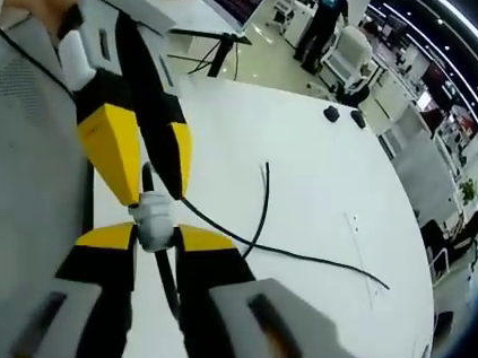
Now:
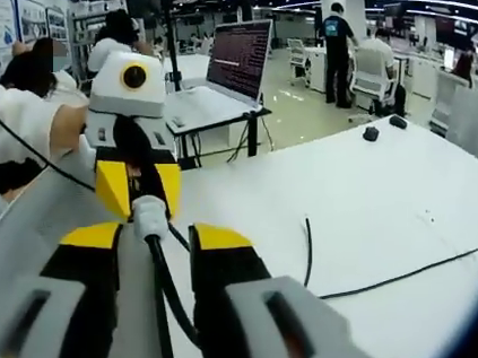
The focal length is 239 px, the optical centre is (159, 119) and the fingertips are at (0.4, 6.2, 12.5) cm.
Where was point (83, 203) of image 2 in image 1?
[29, 81]
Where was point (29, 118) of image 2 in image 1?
out of view
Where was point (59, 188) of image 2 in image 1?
[3, 61]
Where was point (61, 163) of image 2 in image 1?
[13, 30]
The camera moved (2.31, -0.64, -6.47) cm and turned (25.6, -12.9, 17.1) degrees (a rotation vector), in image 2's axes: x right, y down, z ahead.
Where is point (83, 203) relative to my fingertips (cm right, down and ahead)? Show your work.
Match in image 1: (29, 81)
Lens distortion: too large to triangulate
Depth ≈ 31.5 cm
Right of the camera ≈ -10.9 cm
Down from the camera ≈ 12.0 cm
From the fingertips = (right, down, depth) − fingertips = (-10.9, 12.0, 31.5) − (0.4, 6.2, 12.5) = (-11.3, 5.8, 19.0) cm
If I closed now, would that point be between the fingertips? no
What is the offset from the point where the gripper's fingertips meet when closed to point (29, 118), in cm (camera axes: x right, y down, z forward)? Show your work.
Match in image 1: out of view, so can't triangulate
Depth ≈ 30.3 cm
Right of the camera ≈ -18.3 cm
Down from the camera ≈ -0.3 cm
From the fingertips = (right, down, depth) − fingertips = (-18.3, -0.3, 30.3) − (0.4, 6.2, 12.5) = (-18.7, -6.5, 17.8) cm
If I closed now, would that point be between the fingertips? no
